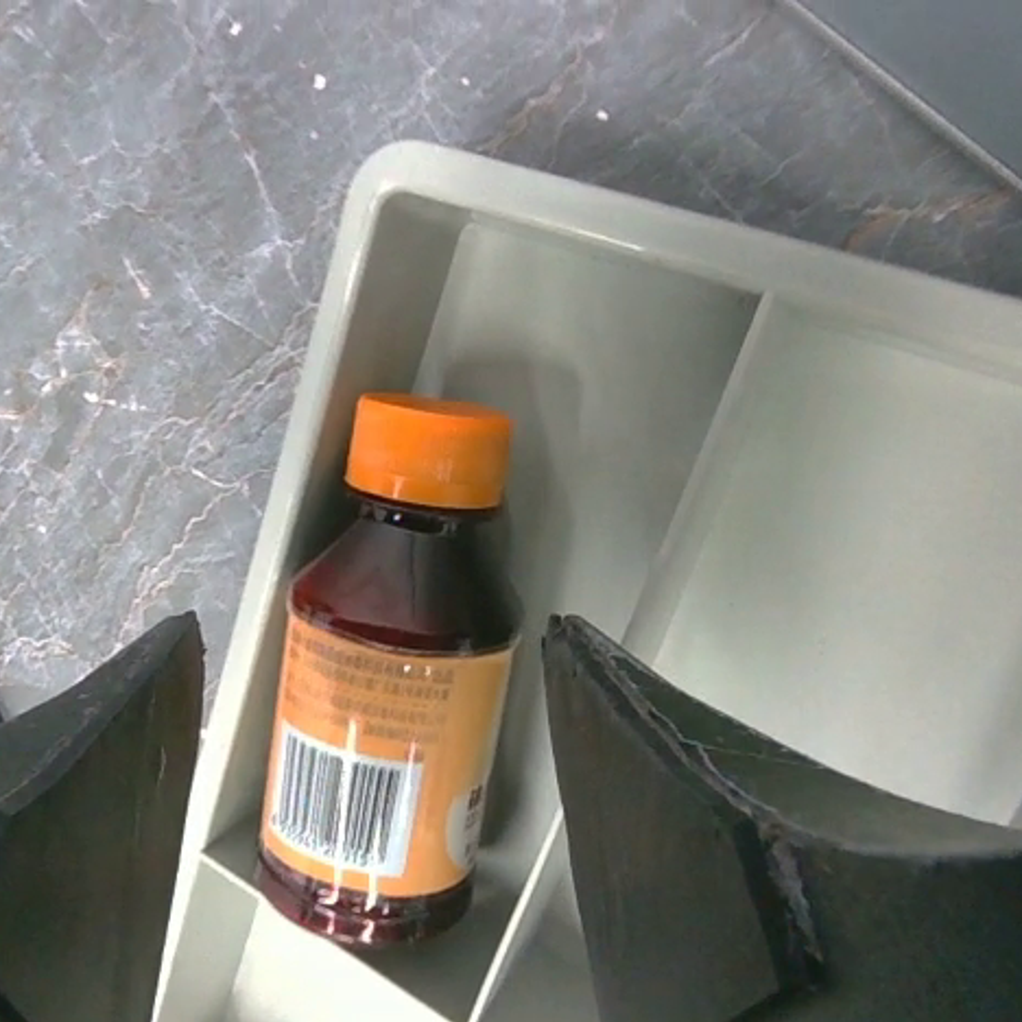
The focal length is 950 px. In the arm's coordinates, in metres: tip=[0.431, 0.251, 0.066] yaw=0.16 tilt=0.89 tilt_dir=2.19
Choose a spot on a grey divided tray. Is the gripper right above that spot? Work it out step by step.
Grey divided tray: at (909, 501)
Spot straight below the gripper: (406, 619)
Offset right in the picture ≈ 0.074 m
Offset up in the picture ≈ 0.019 m
Picture right, in the arm's axes = (cos(yaw), sin(yaw)) = (cos(0.16), sin(0.16)) = (0.987, 0.159)
Picture up, in the arm's axes = (-sin(yaw), cos(yaw)) = (-0.159, 0.987)
Move = offset right * picture right + offset up * picture up = 0.074 * (0.987, 0.159) + 0.019 * (-0.159, 0.987) = (0.070, 0.031) m
Target = tip + move = (0.431, 0.251) + (0.070, 0.031) = (0.501, 0.282) m
Distance to move = sqrt(0.070^2 + 0.031^2) = 0.077 m
Lined up (within 0.02 m)? 0.077 >= 0.02, so no
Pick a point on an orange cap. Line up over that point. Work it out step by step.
Orange cap: at (429, 448)
Spot straight below the gripper: (406, 619)
Offset right in the picture ≈ 0.002 m
Offset up in the picture ≈ 0.029 m
Picture right, in the arm's axes = (cos(yaw), sin(yaw)) = (cos(0.16), sin(0.16)) = (0.987, 0.159)
Picture up, in the arm's axes = (-sin(yaw), cos(yaw)) = (-0.159, 0.987)
Move = offset right * picture right + offset up * picture up = 0.002 * (0.987, 0.159) + 0.029 * (-0.159, 0.987) = (-0.003, 0.029) m
Target = tip + move = (0.431, 0.251) + (-0.003, 0.029) = (0.428, 0.280) m
Distance to move = sqrt((-0.003)^2 + 0.029^2) = 0.029 m
Already lined up (within 0.02 m)? 0.029 >= 0.02, so no
